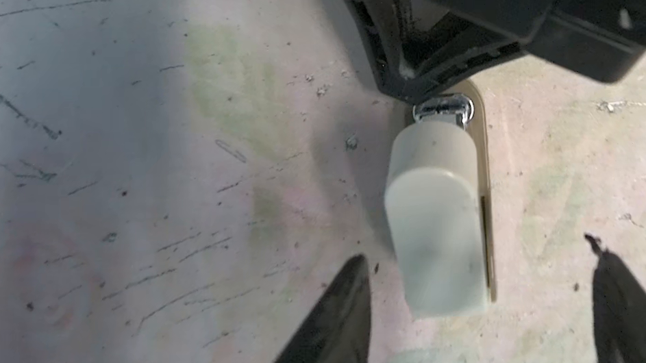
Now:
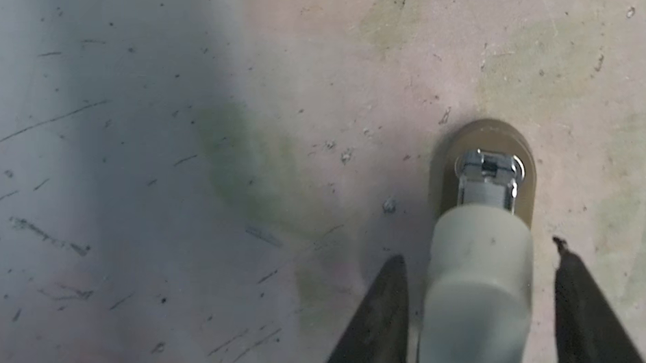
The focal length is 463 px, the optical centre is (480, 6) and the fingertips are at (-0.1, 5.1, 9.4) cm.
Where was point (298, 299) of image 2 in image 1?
[252, 212]
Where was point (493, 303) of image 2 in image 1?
[449, 194]
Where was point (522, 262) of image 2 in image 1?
[473, 174]
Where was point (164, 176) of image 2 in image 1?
[148, 79]
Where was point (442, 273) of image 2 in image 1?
[400, 170]
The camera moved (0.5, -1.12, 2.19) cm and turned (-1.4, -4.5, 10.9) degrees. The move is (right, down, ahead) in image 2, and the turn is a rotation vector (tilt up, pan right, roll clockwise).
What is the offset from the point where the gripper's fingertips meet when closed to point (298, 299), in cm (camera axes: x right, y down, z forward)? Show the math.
Match in image 1: (252, 212)
Lens distortion: small
Corrected for the turn = (252, 212) rotated by (1.4, 4.5, -10.9) degrees = (337, 227)
Parallax in y = 227 − 299 = -72 px
Pixels from centre = 227 − 6 = 221 px
Depth = (focal length × move down − pixels from centre × move ahead) / parallax = (463 × (-1.12) − 221 × 2.19) / (-72) = (-518.56 − 483.99) / (-72) = -1002.55 / (-72) = 13.9 cm
Right of the camera ≈ -5.4 cm
Down from the camera ≈ 8.2 cm
From the fingertips = (right, down, depth) − fingertips = (-5.4, 8.2, 13.9) − (-0.1, 5.1, 9.4) = (-5.3, 3.1, 4.5) cm
Between the fingers? no
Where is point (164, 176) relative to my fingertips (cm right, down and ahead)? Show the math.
Match in image 1: (148, 79)
Lens distortion: small, but non-square pixels can throw off triangulation
Depth by eye ≈ 14.8 cm
Right of the camera ≈ -10.1 cm
Down from the camera ≈ 5.0 cm
From the fingertips = (right, down, depth) − fingertips = (-10.1, 5.0, 14.8) − (-0.1, 5.1, 9.4) = (-10.0, -0.1, 5.4) cm
Between the fingers? no
